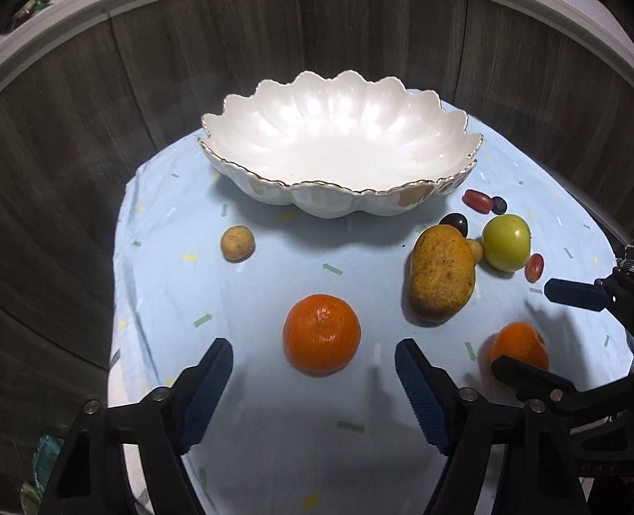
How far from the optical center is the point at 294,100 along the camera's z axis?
31.2cm

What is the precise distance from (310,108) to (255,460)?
15.10 inches

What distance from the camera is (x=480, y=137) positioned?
0.632ft

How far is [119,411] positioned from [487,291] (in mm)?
236

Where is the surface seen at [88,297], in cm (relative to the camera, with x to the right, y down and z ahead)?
(-42.4, 6.7, 34.4)

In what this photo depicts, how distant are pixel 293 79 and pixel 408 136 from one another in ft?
1.446

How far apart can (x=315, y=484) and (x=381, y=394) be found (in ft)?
0.224

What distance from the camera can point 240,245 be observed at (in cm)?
19.1

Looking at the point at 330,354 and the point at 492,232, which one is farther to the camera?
the point at 492,232

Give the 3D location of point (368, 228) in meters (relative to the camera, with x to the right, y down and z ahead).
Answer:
(0.044, -0.025, 0.219)

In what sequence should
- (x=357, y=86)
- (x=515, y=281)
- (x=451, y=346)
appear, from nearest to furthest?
(x=451, y=346) → (x=515, y=281) → (x=357, y=86)

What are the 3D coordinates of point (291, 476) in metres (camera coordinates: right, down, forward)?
(-0.014, 0.124, 0.111)

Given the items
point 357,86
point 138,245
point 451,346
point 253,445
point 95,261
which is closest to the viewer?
point 253,445

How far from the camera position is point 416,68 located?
1.386 ft

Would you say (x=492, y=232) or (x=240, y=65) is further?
(x=240, y=65)

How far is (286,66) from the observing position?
0.514m

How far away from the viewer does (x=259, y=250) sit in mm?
208

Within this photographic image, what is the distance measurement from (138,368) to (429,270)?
214mm

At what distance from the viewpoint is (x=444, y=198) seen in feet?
0.792

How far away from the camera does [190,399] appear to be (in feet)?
0.219

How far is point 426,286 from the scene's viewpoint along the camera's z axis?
0.155 meters

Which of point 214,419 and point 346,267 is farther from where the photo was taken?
point 346,267

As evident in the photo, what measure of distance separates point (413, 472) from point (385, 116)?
379mm
